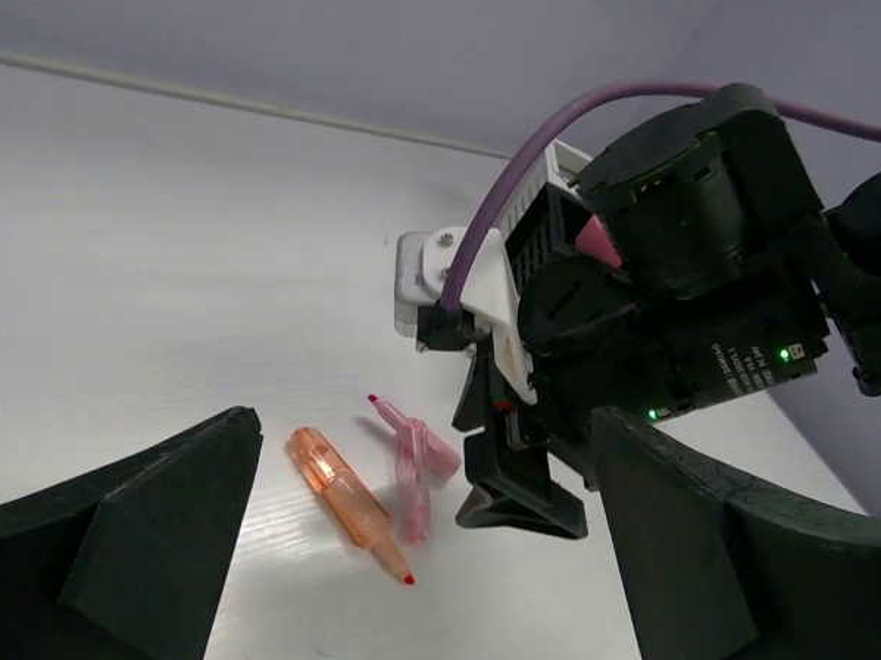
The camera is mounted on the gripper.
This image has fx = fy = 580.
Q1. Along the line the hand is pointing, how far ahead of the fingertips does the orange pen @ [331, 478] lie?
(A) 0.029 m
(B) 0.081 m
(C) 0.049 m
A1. (B)

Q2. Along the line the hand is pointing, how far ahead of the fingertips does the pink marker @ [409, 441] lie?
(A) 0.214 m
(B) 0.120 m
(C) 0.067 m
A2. (B)

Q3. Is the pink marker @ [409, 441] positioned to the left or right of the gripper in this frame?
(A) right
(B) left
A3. (B)

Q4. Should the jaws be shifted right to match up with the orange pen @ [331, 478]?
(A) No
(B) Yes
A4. (A)

